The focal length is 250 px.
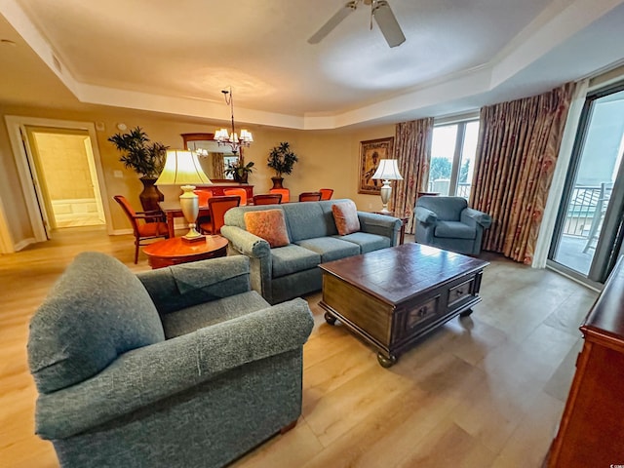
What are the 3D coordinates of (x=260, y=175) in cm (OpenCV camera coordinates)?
(-126, -145, 625)

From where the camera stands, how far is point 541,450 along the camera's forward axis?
3.81 ft

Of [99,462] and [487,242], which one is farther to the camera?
[487,242]

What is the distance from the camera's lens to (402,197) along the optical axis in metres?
5.38

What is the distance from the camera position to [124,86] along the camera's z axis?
3.95 metres

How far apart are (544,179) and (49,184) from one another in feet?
34.6

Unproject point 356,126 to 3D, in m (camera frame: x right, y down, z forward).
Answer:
(0.97, -2.36, 5.56)

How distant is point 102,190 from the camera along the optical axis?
4832mm

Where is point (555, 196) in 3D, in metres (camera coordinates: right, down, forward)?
(3.07, -0.47, 3.20)

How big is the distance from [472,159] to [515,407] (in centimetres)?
415

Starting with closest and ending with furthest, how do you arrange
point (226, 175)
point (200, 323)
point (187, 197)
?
point (200, 323), point (187, 197), point (226, 175)

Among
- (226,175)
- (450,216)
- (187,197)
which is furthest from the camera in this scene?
(226,175)

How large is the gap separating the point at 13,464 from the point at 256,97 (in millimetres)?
4836

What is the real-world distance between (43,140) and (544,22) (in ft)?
32.4

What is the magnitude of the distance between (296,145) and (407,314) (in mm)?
5740

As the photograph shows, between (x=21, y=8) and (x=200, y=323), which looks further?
(x=21, y=8)

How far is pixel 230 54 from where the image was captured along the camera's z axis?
2.97 metres

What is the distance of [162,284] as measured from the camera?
143cm

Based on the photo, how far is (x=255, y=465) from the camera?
3.58ft

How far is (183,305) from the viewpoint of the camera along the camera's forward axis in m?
1.51

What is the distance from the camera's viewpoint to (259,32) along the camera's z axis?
2.54 metres

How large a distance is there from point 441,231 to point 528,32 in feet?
7.34

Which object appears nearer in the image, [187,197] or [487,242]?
[187,197]
